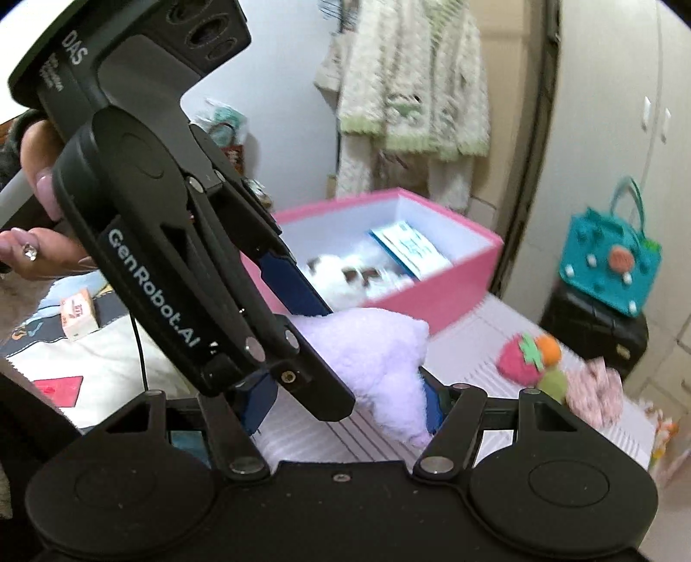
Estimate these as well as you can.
The plush at [372, 355] is at a depth of 5in.
Going straight from pixel [522, 125] to pixel [278, 69] covers 41in.
From where the picture was taken, pixel [196, 326] is about 3in away.
Along the optical axis, pixel [350, 427] lies beyond pixel [142, 187] by 9in.
Checking pixel [365, 263] against pixel [278, 69], the farther from the camera turns out to be pixel [278, 69].
In the real scene, the plush at [372, 355] and pixel [142, 187] are separated by 4in, point to point.
